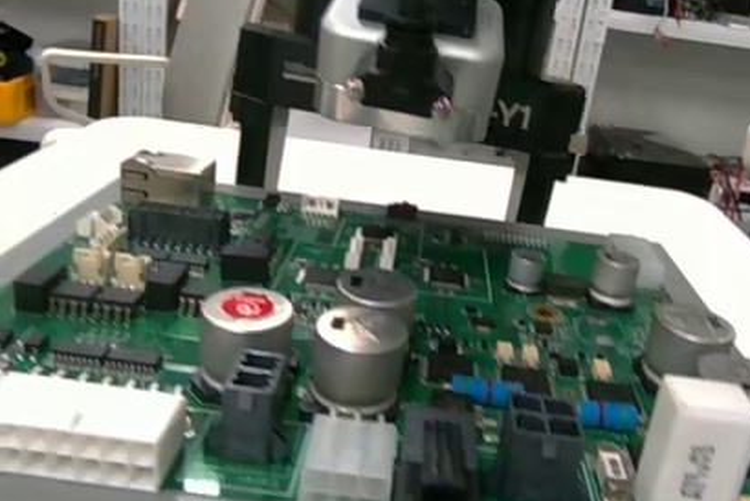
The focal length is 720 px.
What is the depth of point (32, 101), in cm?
270.1
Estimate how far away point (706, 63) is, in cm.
297.7
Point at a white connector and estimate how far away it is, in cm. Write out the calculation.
Position in the image: (35, 424)
Opposite edges: (81, 480), (94, 384)
Apparent span = sqrt((94 - 81)**2 + (480 - 384)**2) = 97 px
Actual span ~ 1.6 cm
Distance = focal length * actual span / apparent span = 720 * 1.6 / 97 = 11.9 cm
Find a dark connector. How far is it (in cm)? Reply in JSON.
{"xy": [437, 485], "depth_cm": 11.0}
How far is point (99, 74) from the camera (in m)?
2.503
